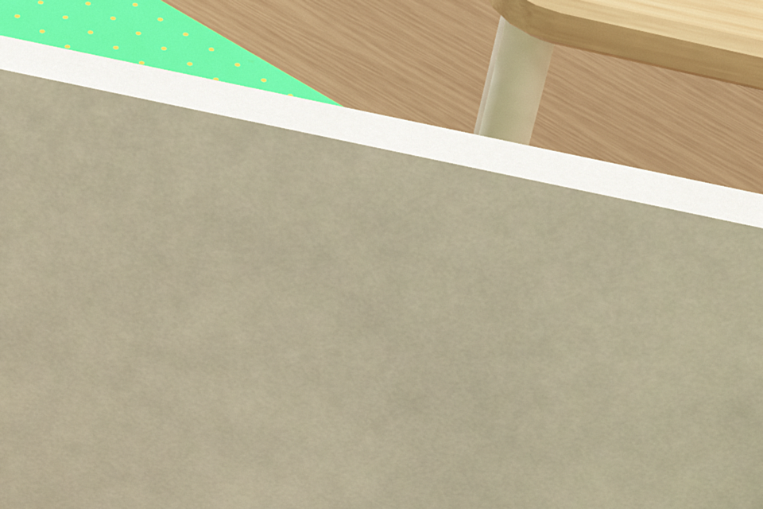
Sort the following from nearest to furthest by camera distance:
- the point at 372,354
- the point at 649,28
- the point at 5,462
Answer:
the point at 372,354 → the point at 5,462 → the point at 649,28

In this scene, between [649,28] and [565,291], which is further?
[649,28]

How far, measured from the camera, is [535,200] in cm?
28.9

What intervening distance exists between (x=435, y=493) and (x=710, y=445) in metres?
0.05

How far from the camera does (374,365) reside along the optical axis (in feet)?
1.04

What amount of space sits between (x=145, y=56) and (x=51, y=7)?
0.04 metres

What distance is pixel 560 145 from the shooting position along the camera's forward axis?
1.66m

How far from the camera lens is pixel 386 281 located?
30.3 cm

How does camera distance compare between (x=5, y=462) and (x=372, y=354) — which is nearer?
(x=372, y=354)

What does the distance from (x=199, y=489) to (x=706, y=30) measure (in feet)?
2.32

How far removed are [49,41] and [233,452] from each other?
1.106ft

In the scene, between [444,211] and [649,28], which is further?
[649,28]

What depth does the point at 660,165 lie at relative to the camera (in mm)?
1656

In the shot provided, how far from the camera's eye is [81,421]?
1.100ft

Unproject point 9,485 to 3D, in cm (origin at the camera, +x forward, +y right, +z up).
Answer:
(34.9, -6.5, -4.1)

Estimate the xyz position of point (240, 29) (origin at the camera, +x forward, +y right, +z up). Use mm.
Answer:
(1706, -121, 192)

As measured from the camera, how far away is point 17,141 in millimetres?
296

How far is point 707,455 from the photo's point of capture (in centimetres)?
31.9

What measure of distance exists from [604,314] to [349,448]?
53mm

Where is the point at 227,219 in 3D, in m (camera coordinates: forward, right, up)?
(0.300, -0.023, 0.005)

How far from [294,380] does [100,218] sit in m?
0.04

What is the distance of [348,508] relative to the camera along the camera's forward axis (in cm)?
34.0

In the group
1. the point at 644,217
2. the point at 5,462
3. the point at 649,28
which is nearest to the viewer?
the point at 644,217
